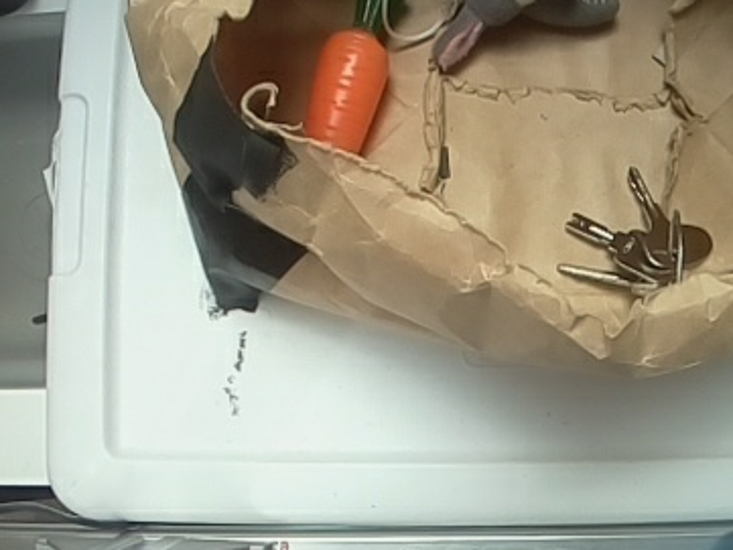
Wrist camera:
(1) Could you work out the distance between the spot at (346, 329) and the spot at (664, 268) in millimeters?
Solution: 135
(2) What's the distance to the spot at (455, 484) from the camera position in millimeters?
Solution: 266
(3) What distance separates the spot at (455, 484) from the spot at (299, 364) in millimeters?
Solution: 82
(4) Can you tell how far the spot at (346, 329) is from the camera in millimeters?
Solution: 283
(5) How far away does the spot at (295, 486) sit from the point where this was shot in millimeters?
Solution: 273
(6) What's the distance from my viewpoint to the spot at (275, 201) in millimeters?
Solution: 195
(7) Tell me if the spot at (664, 268) is farther away than the spot at (108, 143). Answer yes or no.
Solution: no
